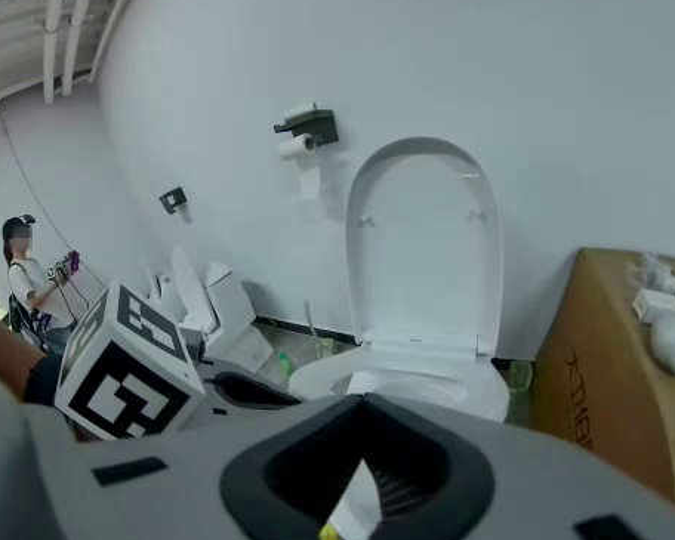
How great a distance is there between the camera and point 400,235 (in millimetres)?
513

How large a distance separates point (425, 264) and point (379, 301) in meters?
0.169

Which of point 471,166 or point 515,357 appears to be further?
point 515,357

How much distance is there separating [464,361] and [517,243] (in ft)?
1.269

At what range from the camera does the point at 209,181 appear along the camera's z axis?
1.055m

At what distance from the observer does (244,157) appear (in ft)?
2.836

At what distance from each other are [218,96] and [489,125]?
3.239 feet

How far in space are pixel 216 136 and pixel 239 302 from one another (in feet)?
2.627

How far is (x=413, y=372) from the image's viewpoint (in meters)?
0.528

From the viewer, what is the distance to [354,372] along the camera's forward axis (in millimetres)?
580

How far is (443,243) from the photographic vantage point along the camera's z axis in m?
0.472

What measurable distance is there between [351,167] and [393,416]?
0.721 meters

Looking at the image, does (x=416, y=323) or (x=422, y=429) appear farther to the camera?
(x=416, y=323)

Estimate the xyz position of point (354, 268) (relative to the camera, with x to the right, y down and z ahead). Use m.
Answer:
(0.044, -0.004, 0.579)

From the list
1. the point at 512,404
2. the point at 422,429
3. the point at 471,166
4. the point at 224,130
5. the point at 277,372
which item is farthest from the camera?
the point at 277,372

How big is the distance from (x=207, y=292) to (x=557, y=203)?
1.353m

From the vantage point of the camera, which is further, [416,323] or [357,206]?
[416,323]

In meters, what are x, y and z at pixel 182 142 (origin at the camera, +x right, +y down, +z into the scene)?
(-0.829, -0.675, 0.996)

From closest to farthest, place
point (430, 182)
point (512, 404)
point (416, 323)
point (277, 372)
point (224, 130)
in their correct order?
1. point (430, 182)
2. point (416, 323)
3. point (512, 404)
4. point (224, 130)
5. point (277, 372)

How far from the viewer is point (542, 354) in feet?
2.042

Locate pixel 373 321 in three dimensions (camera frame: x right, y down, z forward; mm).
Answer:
(106, 154, 642)

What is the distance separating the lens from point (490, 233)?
16.10 inches

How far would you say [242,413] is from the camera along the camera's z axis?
147mm
